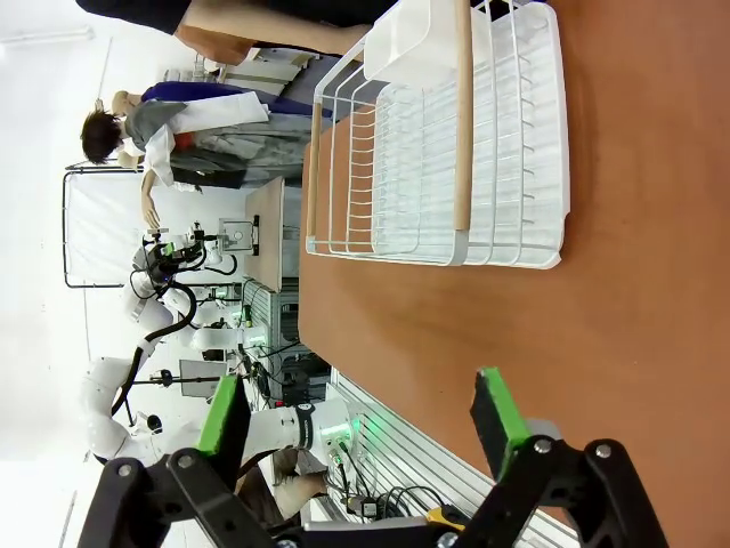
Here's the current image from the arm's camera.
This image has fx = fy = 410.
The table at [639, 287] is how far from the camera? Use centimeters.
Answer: Approx. 31.8 centimeters.
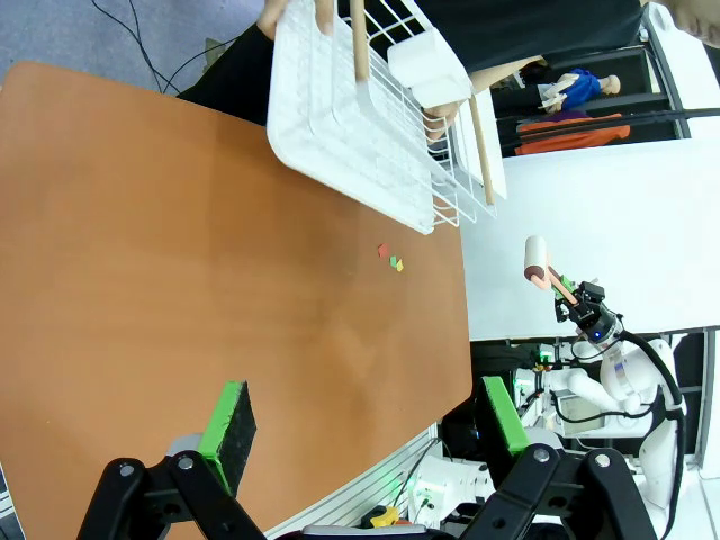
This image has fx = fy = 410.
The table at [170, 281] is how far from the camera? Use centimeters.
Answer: Approx. 43.4 centimeters.
